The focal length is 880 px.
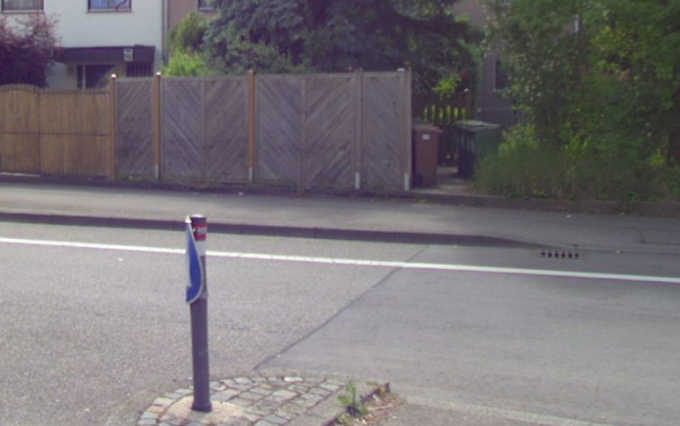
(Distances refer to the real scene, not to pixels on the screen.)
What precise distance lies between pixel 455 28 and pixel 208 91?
16.2 ft

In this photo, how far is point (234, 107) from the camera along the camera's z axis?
14.7 metres

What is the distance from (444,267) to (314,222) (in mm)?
2767

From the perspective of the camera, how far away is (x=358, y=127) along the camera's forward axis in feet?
45.8

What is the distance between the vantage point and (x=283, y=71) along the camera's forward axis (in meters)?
15.0

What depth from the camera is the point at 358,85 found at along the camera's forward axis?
45.6ft

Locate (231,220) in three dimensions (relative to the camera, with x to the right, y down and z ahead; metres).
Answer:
(-1.47, 0.12, 11.95)

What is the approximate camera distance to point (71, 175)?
16.1 m

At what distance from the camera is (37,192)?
15.3m

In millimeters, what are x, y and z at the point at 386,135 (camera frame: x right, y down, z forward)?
(674, -1162, 13877)

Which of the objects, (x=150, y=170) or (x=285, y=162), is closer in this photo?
(x=285, y=162)

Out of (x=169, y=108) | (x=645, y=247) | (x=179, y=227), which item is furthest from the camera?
(x=169, y=108)

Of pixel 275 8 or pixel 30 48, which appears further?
pixel 30 48

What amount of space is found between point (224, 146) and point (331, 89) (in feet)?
7.04

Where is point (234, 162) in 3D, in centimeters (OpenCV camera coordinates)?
(-177, -81, 1483)

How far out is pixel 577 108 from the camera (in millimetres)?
13698

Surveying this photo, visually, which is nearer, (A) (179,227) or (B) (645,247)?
(B) (645,247)

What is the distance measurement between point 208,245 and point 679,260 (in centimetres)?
501

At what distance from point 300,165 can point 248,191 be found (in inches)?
37.7

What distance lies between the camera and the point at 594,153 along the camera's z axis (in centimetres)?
1329

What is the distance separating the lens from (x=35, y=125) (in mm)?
16344

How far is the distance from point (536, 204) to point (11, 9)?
18.7 meters

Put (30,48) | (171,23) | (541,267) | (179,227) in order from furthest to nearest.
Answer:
(171,23)
(30,48)
(179,227)
(541,267)
